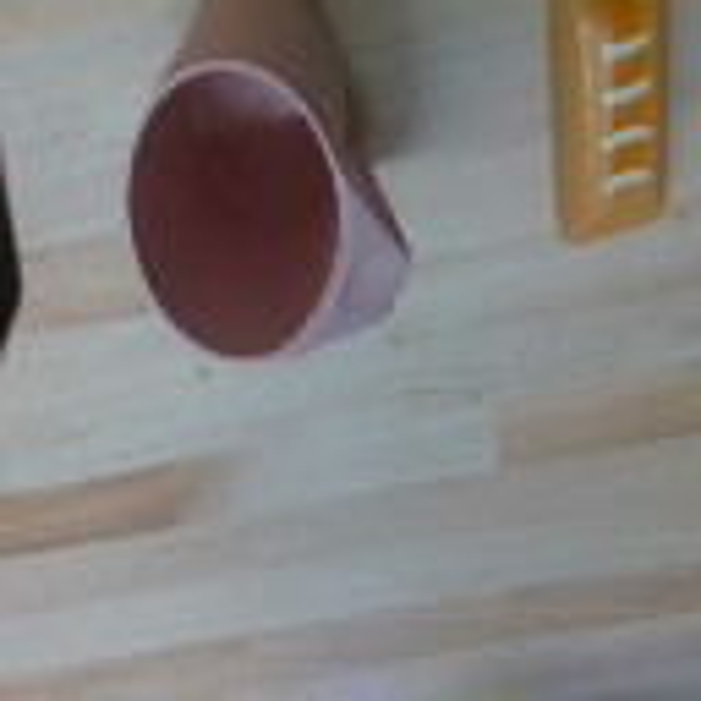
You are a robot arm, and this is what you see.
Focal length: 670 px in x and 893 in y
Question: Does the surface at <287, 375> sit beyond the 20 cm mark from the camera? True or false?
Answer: True

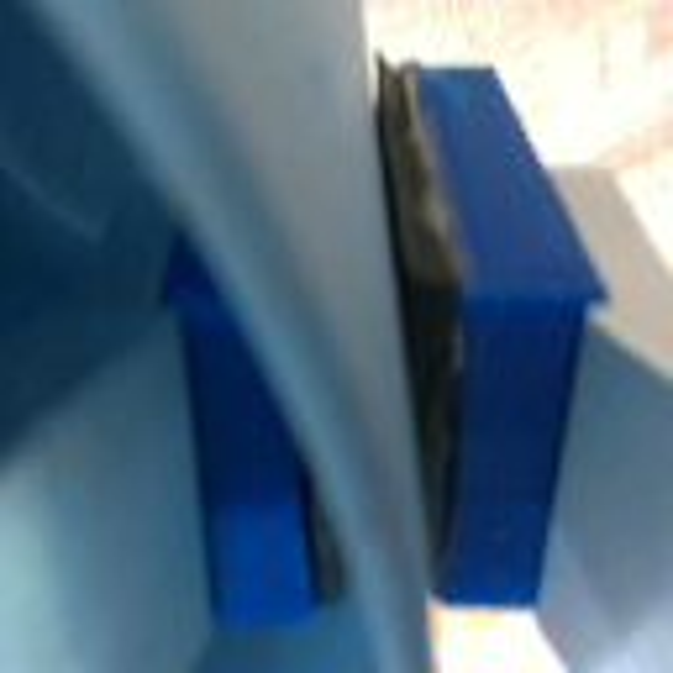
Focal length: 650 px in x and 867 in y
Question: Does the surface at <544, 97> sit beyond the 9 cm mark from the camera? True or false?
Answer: True

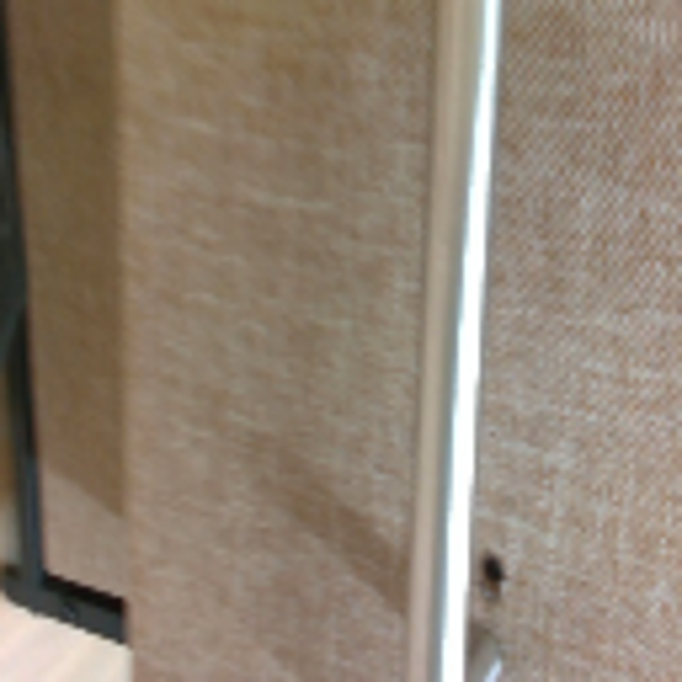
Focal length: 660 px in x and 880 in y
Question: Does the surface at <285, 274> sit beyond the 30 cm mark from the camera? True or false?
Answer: False

